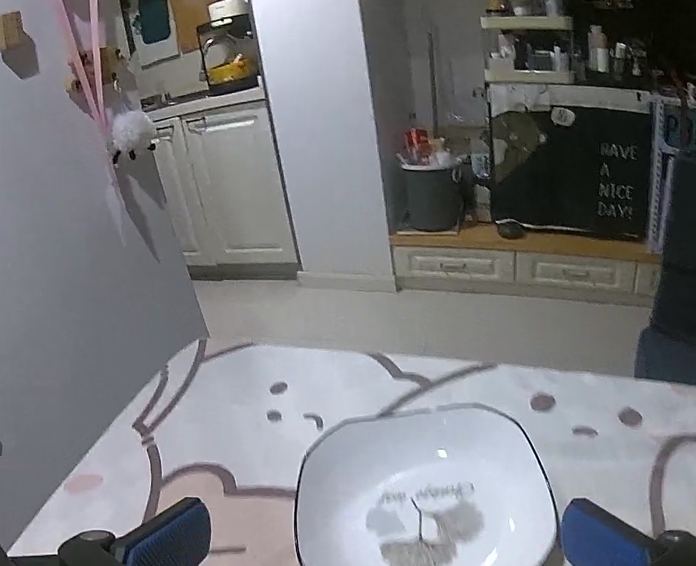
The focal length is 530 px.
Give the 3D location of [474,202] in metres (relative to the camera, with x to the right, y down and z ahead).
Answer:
(0.520, -0.347, 2.178)

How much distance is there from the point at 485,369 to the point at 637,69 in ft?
5.331

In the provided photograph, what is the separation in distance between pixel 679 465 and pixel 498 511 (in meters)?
0.173

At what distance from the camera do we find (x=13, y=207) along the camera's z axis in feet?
2.391

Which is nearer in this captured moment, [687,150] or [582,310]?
[687,150]

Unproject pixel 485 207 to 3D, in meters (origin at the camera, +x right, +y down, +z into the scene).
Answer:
(0.559, -0.322, 2.136)

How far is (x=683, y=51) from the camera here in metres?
1.716

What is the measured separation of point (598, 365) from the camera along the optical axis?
162.2cm

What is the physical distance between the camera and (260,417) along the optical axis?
1.738 ft

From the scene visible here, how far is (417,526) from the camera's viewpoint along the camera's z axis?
15.05 inches

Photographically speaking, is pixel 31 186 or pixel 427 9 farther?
pixel 427 9

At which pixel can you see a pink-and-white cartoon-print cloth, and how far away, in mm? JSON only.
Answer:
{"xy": [215, 429], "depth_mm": 525}

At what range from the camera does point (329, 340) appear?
6.584 ft

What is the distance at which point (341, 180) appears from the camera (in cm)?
213.9

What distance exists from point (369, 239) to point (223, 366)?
1.641 meters

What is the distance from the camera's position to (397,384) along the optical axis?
54.4 cm

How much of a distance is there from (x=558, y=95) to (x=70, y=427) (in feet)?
5.901

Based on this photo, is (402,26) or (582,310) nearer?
(582,310)
